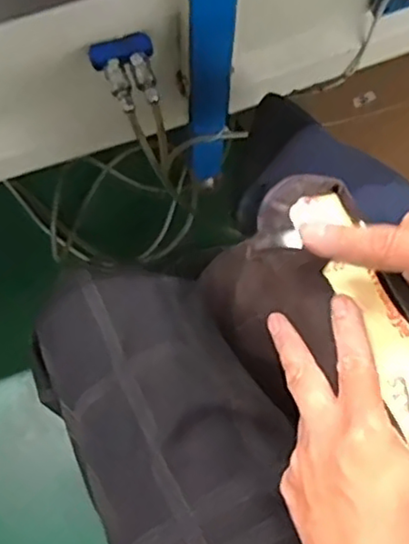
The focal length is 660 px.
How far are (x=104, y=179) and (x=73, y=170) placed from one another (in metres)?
0.05

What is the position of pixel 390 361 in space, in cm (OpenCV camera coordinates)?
(11.2, 5.4, 39.3)

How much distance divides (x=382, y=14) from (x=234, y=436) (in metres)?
0.61

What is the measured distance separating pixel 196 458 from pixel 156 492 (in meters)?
0.03

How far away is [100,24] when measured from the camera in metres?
0.71

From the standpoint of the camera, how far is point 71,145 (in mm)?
816

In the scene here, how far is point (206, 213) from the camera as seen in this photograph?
87.3 centimetres

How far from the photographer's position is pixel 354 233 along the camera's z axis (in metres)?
0.35

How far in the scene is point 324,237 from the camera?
0.36m

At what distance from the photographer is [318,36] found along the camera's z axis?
83.3cm

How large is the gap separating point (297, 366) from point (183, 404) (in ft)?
0.32

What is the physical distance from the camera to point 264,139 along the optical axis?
836 millimetres

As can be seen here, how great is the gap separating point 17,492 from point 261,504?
0.66 m

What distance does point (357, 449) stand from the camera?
33.9 cm

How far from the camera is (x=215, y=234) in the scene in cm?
83.8

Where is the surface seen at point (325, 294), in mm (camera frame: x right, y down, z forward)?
(76, 14, 412)

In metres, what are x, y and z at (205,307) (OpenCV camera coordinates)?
(0.002, 0.031, 0.566)
